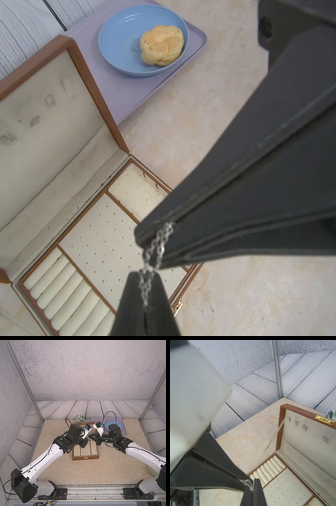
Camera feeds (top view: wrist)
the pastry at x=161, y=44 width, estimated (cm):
8.9
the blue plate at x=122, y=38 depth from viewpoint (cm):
50.2
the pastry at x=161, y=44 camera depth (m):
0.435
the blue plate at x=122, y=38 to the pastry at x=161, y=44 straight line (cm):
11.9
